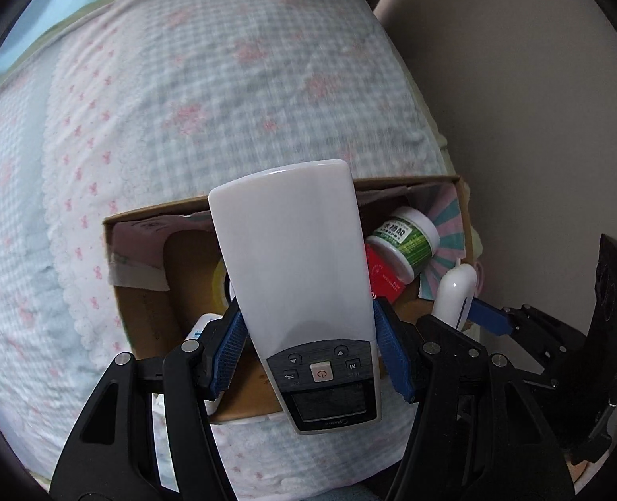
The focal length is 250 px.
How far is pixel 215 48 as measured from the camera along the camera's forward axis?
0.219m

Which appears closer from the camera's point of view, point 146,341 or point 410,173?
point 146,341

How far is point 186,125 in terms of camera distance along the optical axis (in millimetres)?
221

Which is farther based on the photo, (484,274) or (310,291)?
(484,274)

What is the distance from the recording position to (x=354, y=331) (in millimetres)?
97

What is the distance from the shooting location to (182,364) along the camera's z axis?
0.214 feet

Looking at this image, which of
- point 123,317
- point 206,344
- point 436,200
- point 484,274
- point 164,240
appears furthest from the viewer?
point 484,274

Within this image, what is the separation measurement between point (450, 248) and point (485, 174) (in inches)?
13.04

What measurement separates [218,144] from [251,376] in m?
0.240

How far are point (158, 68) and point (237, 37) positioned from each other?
0.113 metres

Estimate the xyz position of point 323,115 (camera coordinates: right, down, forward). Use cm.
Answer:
(1.8, -16.2, 26.2)

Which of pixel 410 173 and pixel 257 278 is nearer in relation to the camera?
pixel 257 278

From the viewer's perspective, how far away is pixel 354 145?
0.274m

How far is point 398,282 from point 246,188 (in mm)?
213

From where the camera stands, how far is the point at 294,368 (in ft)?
0.332

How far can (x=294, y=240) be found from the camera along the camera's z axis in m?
0.088

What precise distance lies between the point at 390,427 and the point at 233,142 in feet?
1.510

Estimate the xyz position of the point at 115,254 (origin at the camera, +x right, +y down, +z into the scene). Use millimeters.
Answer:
(-137, 5, 134)

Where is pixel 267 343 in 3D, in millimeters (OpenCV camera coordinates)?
(-17, 40, 98)

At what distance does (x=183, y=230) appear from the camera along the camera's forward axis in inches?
8.76

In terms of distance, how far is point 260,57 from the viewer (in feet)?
0.774

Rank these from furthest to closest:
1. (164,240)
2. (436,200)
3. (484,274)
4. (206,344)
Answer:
1. (484,274)
2. (436,200)
3. (164,240)
4. (206,344)

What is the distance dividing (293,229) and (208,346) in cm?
5.3
